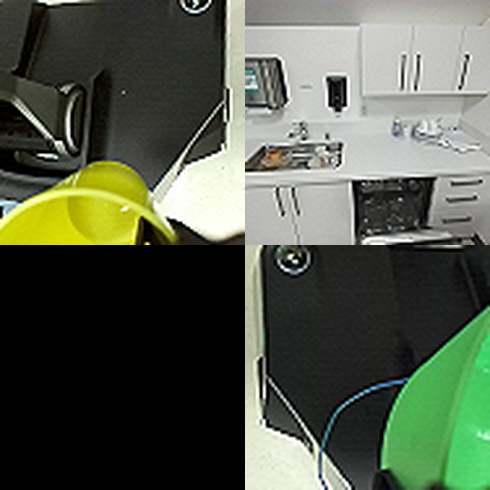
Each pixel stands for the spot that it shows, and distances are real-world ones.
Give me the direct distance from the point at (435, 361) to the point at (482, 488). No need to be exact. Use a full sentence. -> The point at (435, 361) and the point at (482, 488) are 96 millimetres apart.
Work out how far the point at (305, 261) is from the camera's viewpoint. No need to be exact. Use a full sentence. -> From where the picture was taken, the point at (305, 261) is about 420 millimetres away.
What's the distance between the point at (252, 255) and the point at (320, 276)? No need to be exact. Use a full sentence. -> The actual distance between the point at (252, 255) and the point at (320, 276) is close to 377 millimetres.
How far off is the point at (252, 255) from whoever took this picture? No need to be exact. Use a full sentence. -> Seen from the camera, the point at (252, 255) lies at a depth of 692 millimetres.
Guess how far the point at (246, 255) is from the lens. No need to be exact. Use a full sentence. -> From the viewpoint of this photo, the point at (246, 255) is 689 millimetres away.
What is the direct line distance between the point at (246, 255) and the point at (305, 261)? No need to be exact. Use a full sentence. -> As the crow flies, the point at (246, 255) to the point at (305, 261) is 372 millimetres.
